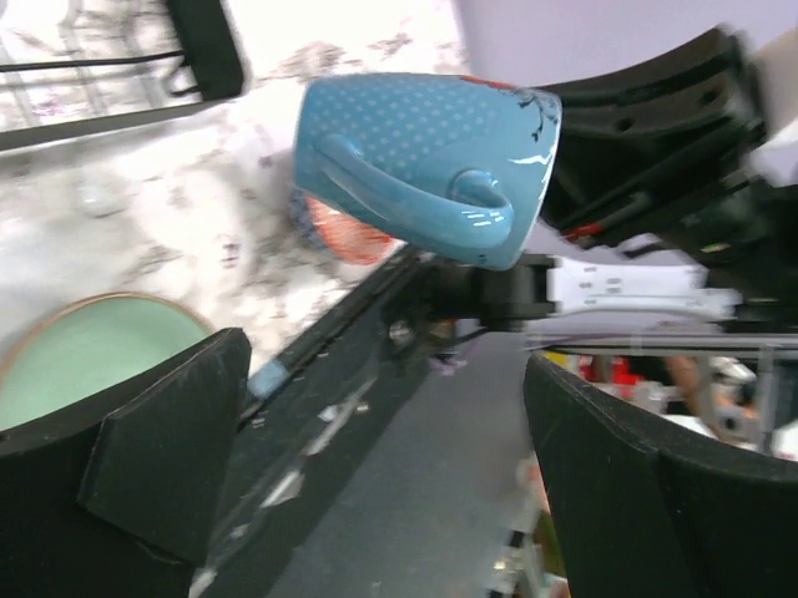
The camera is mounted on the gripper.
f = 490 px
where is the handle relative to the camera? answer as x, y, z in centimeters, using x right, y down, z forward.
(1.8, -2.8, 16.9)
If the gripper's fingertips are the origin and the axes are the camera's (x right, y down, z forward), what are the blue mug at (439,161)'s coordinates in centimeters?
(2.1, -7.4, 3.7)
